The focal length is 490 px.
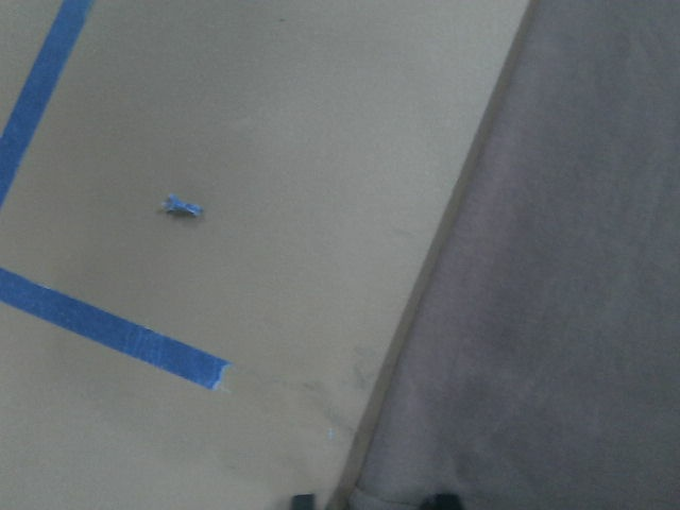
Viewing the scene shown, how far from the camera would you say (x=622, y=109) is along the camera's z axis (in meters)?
0.16

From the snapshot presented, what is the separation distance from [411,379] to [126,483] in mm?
96

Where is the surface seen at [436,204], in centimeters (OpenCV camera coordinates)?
(3.1, -1.7, 16.1)

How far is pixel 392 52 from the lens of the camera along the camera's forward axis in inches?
6.46

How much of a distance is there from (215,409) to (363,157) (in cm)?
9.4

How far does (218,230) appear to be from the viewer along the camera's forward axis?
0.16 metres

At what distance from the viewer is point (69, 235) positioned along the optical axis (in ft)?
0.53

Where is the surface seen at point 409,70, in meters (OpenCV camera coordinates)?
(0.023, -0.062, 0.164)

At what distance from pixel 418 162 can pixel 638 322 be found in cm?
8.7

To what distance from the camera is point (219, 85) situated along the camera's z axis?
164mm

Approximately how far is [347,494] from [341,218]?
8.7cm

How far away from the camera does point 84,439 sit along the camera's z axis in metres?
0.16

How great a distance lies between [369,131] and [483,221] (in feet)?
0.16

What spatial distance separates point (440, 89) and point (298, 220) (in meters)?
0.06

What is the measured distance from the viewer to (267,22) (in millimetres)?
165

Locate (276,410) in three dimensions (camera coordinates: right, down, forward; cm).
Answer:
(-2.0, 4.8, 15.7)

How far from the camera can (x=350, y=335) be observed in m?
0.16

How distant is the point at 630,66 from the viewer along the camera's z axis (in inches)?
6.44
